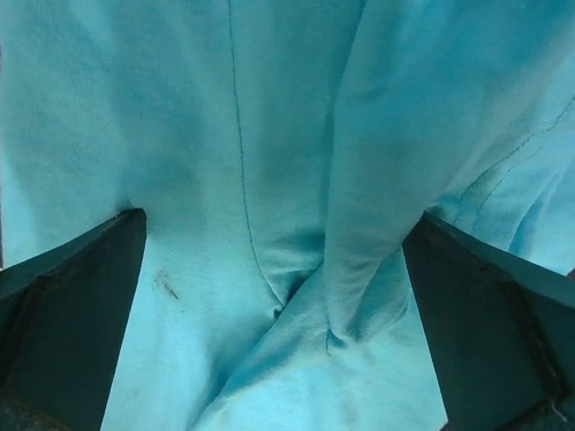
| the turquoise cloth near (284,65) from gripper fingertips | 5.3 cm. |
